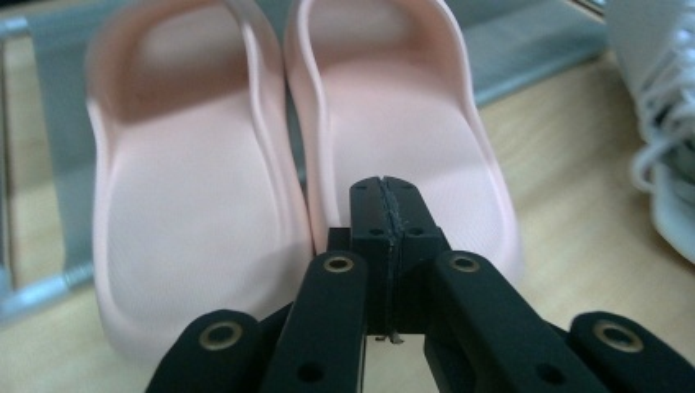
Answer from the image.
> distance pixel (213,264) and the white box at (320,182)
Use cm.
Not in view.
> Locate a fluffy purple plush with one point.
Not in this picture.
